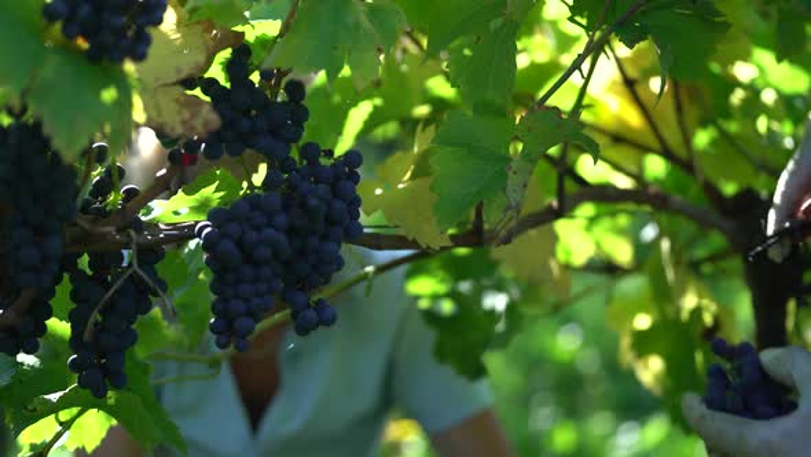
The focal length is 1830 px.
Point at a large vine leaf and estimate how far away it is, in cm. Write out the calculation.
Pixel: (176, 66)
Edge pixels: (171, 135), (183, 11)
Span in pixels = √((183 − 171)² + (135 − 11)²) = 125 px
Actual span ≈ 8.3 cm
Depth = focal length × actual span ÷ span in pixels = 1830 × 8.3 ÷ 125 = 121.5 cm
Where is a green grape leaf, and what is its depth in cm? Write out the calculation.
Pixel: (458, 306)
Edge pixels: (447, 252), (473, 377)
Span in pixels = √((473 − 447)² + (377 − 252)²) = 128 px
Actual span ≈ 13.3 cm
Depth = focal length × actual span ÷ span in pixels = 1830 × 13.3 ÷ 128 = 190.1 cm
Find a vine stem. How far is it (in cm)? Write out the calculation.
Pixel: (576, 116)
Edge pixels: (560, 209), (609, 0)
Span in pixels = √((609 − 560)² + (209 − 0)²) = 215 px
Actual span ≈ 17.4 cm
Depth = focal length × actual span ÷ span in pixels = 1830 × 17.4 ÷ 215 = 148.1 cm
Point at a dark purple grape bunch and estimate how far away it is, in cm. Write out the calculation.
Pixel: (282, 242)
Edge pixels: (216, 342), (348, 152)
Span in pixels = √((348 − 216)² + (342 − 152)²) = 231 px
Actual span ≈ 16.0 cm
Depth = focal length × actual span ÷ span in pixels = 1830 × 16.0 ÷ 231 = 126.8 cm
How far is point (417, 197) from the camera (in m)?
1.46
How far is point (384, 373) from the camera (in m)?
2.26
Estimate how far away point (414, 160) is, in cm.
152.5
